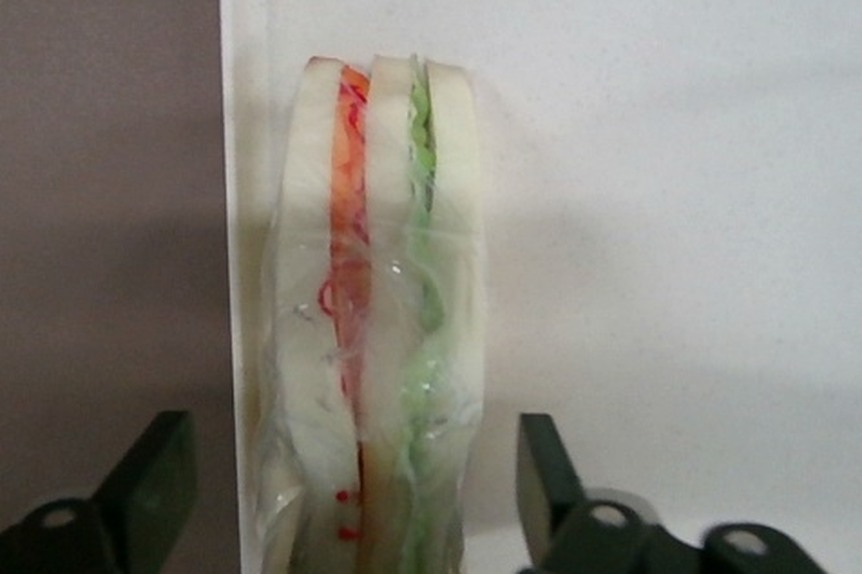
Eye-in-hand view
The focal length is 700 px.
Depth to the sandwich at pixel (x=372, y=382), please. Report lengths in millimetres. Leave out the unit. 147
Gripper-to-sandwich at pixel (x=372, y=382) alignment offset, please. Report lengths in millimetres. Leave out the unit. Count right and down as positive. [+4, -19]
